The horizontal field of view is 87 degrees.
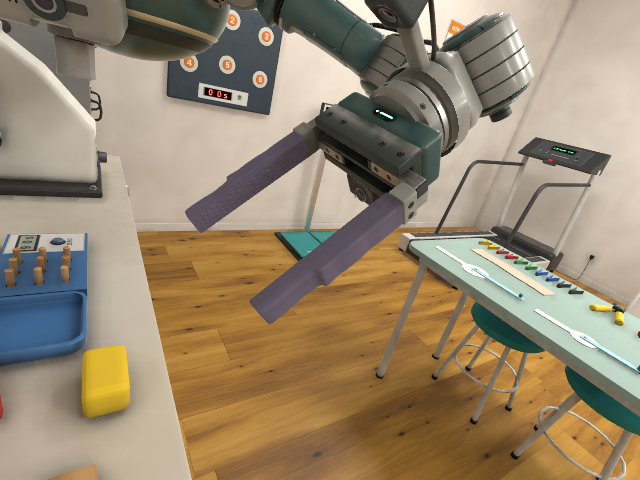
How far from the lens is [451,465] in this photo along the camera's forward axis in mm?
1380

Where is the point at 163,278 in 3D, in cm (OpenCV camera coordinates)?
(-94.9, 23.4, 206.1)

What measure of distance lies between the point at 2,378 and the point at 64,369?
0.058 m

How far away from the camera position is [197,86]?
223.6 cm

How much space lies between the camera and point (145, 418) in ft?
1.278

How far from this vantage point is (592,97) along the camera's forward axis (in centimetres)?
358.0

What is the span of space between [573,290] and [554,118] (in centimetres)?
341.8

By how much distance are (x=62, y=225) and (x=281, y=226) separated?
240.9 cm

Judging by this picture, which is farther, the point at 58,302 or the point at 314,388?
the point at 314,388

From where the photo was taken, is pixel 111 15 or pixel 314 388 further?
pixel 314 388

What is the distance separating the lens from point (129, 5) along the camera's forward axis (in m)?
0.424

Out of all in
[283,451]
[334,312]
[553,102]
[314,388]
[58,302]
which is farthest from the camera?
[553,102]

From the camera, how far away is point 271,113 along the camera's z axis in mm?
2601

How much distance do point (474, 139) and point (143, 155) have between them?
11.329 feet

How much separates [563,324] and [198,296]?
5.703 feet

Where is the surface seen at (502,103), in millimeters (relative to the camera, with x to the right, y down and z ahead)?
(132, -99, 246)

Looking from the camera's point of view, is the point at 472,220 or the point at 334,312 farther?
the point at 472,220

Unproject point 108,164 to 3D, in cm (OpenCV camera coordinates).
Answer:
(-69.8, -24.9, 112.2)

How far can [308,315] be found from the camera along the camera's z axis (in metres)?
2.060

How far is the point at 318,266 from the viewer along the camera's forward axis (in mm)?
180

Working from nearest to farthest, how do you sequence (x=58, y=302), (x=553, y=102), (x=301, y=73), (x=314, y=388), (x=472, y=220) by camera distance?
(x=58, y=302), (x=314, y=388), (x=301, y=73), (x=553, y=102), (x=472, y=220)

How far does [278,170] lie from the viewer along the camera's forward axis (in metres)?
0.247

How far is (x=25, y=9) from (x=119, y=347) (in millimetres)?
398
